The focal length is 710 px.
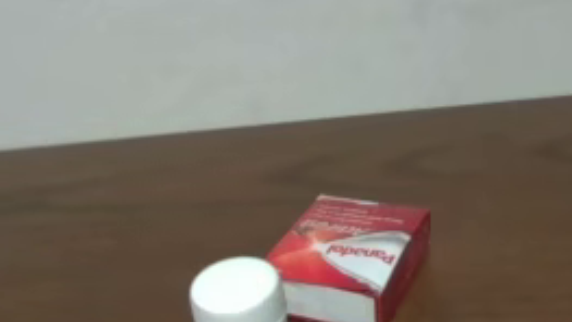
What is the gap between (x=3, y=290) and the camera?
45.8 centimetres

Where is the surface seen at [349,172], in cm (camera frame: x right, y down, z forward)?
(4.9, 0.9, 53.0)

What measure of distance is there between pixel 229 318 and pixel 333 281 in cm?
14.5

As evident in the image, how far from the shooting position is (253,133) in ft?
2.03

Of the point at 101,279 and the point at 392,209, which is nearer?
the point at 392,209

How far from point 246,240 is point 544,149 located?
0.770 ft

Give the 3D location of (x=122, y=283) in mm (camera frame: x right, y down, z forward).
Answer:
(-96, 75, 444)

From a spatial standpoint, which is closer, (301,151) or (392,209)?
(392,209)

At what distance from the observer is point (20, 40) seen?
0.61 metres

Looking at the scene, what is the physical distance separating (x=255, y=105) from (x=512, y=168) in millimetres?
231

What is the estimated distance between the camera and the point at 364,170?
1.741ft

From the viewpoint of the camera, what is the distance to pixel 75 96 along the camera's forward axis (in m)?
0.63

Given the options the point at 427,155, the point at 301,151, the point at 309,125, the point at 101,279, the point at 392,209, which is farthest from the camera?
the point at 309,125

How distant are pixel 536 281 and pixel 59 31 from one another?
1.392ft

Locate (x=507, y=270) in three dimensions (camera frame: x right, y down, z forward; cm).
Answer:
(12.8, 6.3, 39.2)

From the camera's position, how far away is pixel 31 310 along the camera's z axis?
0.43 m

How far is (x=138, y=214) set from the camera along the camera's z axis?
0.52 m

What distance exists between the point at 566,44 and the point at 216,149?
11.95 inches

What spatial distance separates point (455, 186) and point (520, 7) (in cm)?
17.6

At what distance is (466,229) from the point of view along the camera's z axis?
0.44 meters

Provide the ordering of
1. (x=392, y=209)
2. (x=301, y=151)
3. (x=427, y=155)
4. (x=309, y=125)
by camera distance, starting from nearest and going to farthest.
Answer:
(x=392, y=209) → (x=427, y=155) → (x=301, y=151) → (x=309, y=125)

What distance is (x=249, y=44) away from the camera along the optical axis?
1.958ft

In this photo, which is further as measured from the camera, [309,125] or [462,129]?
[309,125]
